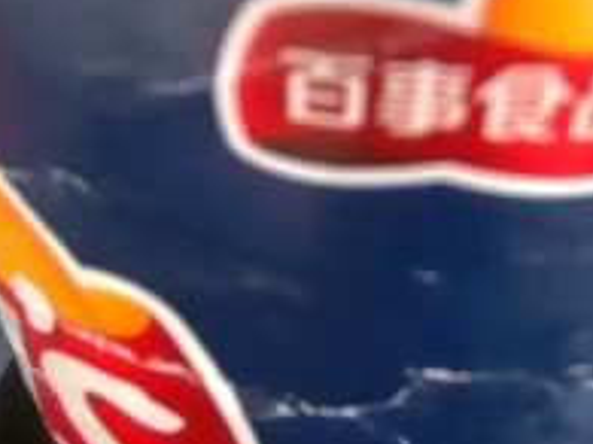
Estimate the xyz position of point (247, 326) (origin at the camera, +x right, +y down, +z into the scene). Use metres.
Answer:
(-0.002, 0.005, 0.046)

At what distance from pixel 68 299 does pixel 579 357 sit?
25 millimetres

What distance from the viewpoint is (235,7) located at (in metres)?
0.036

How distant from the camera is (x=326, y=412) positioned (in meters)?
0.050

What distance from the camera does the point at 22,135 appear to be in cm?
4.2

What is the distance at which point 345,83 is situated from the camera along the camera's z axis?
0.123 ft

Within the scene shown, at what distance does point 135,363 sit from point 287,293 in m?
0.010

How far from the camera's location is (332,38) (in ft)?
0.120

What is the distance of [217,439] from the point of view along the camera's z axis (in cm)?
5.2

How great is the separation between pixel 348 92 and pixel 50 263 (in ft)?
0.059

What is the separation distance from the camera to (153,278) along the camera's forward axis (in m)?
0.046

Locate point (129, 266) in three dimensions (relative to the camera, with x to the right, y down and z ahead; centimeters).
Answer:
(-0.8, 0.2, 4.5)

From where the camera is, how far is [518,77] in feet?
0.121

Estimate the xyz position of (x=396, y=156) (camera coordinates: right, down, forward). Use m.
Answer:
(0.004, -0.003, 0.040)

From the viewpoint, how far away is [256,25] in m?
0.036

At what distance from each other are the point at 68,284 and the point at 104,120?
0.036ft

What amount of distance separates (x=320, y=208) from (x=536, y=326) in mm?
12
